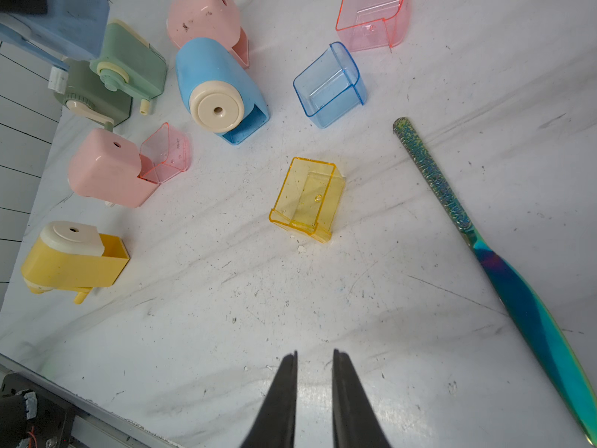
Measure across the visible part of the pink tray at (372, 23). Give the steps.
Physical size ≈ 7.9 cm
Edge pixels: (335, 26), (409, 26)
Size in pixels = 409 − 335 = 74 px
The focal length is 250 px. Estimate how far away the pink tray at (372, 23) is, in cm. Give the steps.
Depth = focal length × physical size / size in pixels = 250 × 7.9 / 74 = 26.7 cm
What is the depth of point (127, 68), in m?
0.344
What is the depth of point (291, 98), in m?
0.280
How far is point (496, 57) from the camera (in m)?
0.201
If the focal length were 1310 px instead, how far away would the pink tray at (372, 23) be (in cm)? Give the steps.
Depth = focal length × physical size / size in pixels = 1310 × 7.9 / 74 = 139.9 cm
